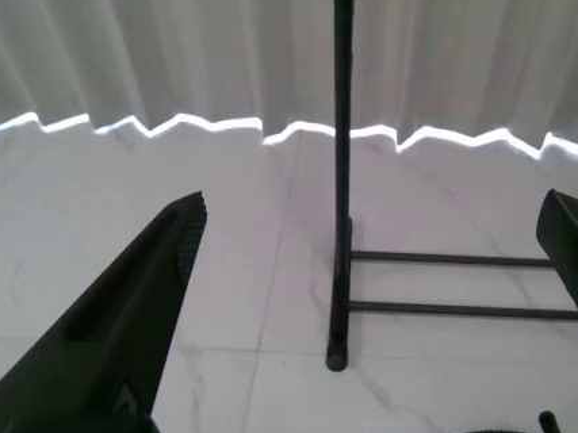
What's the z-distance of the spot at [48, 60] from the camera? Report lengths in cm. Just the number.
135.9

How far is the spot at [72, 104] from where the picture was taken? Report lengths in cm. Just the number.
146.1

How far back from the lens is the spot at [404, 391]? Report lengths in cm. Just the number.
77.0

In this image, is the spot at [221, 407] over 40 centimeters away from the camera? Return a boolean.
True

